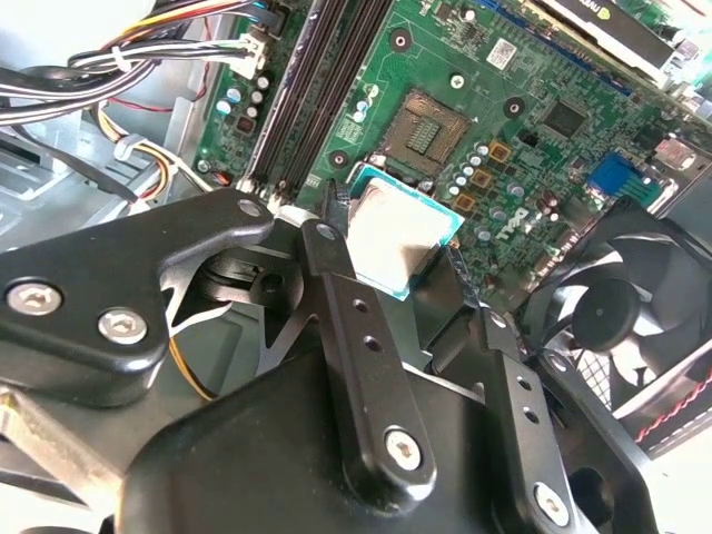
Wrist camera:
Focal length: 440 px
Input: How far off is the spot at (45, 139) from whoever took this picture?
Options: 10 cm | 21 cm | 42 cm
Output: 21 cm
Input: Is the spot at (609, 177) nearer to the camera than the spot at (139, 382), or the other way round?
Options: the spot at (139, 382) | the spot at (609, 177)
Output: the spot at (139, 382)
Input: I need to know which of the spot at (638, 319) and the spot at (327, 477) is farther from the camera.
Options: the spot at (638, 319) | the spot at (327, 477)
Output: the spot at (638, 319)
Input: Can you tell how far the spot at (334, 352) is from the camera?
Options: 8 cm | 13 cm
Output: 8 cm
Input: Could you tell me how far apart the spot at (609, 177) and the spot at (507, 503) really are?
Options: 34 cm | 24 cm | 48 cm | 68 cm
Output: 24 cm
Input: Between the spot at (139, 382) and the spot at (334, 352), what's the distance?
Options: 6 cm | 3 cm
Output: 3 cm
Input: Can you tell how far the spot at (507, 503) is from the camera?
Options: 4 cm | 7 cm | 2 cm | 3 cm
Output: 7 cm
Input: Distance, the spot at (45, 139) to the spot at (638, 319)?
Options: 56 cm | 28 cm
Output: 28 cm
